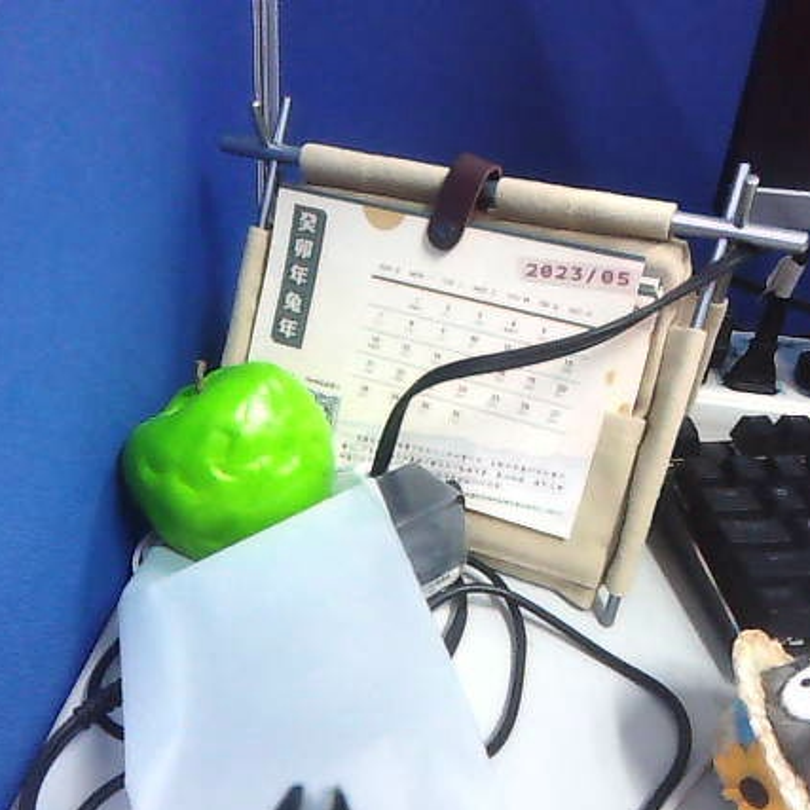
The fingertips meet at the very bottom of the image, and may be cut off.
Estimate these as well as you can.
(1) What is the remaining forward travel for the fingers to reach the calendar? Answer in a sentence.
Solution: The approach-axis offset between the TCP and the calendar is 27.7 cm.
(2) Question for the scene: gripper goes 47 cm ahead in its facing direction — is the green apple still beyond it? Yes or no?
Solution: no
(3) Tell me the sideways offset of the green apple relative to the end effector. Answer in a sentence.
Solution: The TCP must translate sideways to align with the green apple, by 5.4 cm left.
